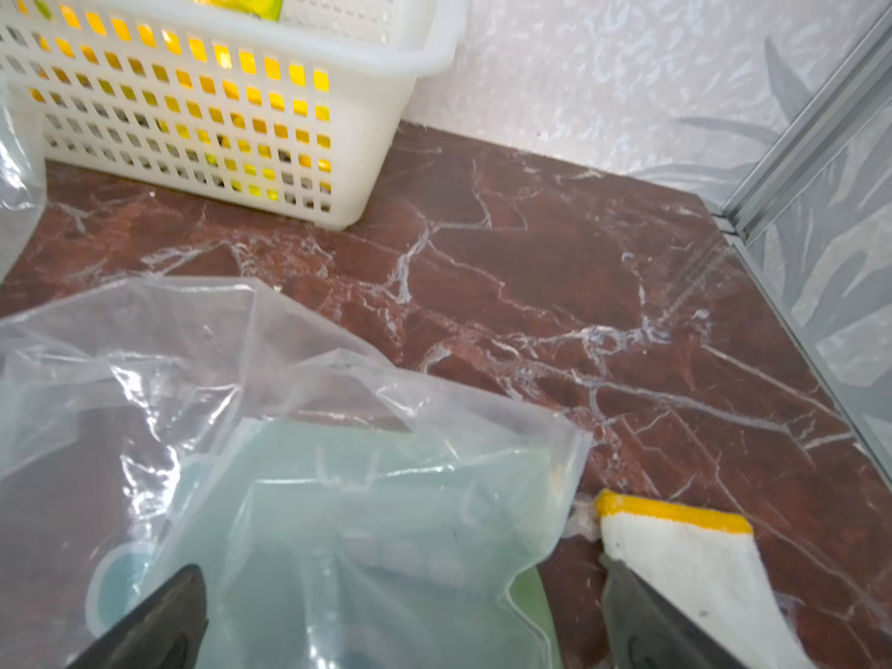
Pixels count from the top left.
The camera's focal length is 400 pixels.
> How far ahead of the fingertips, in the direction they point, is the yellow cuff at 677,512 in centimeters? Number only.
6.2
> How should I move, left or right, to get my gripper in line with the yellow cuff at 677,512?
right
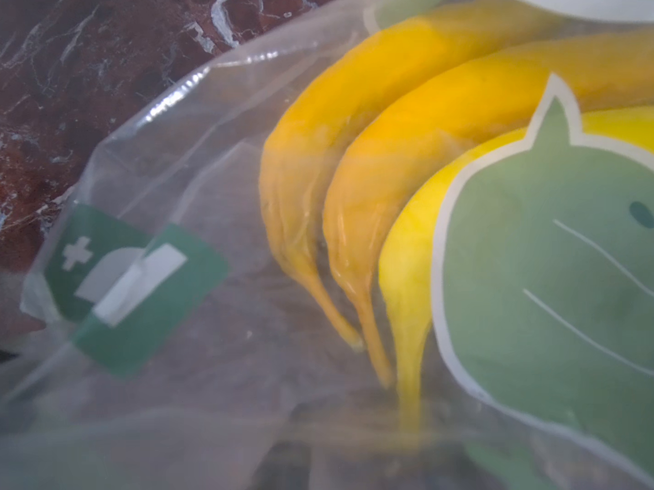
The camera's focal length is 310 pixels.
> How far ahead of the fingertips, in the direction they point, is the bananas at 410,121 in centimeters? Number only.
5.4
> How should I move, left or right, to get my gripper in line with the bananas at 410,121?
right
